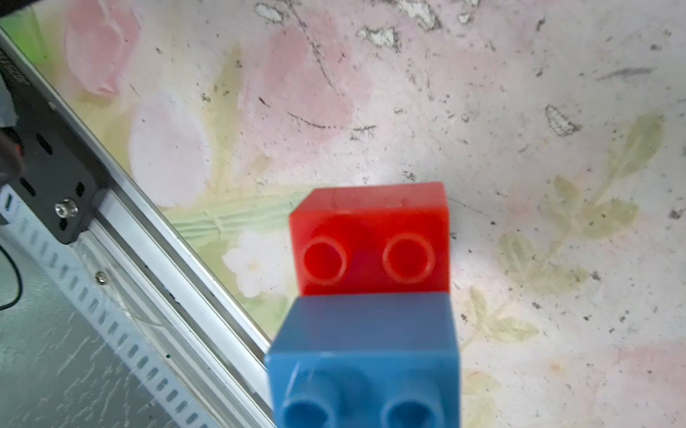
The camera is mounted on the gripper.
Input: is the surface at (x=169, y=57) more distant from the lens than the surface at (x=115, y=267)
Options: Yes | No
Output: No
Input: How far away from the viewer does the surface at (x=516, y=100) sit?
Options: 164 mm | 84 mm
Output: 164 mm
Input: Tell me the distance from the viewpoint to the surface at (x=365, y=145).
Options: 321 mm | 522 mm | 197 mm
Output: 197 mm
Input: The surface at (x=134, y=29) is how far from the camera?
Options: 406 mm | 233 mm
Output: 233 mm
Input: Determine the additional camera distance of the surface at (x=674, y=43) over the surface at (x=435, y=249).
Options: 46 mm | 80 mm
Output: 46 mm
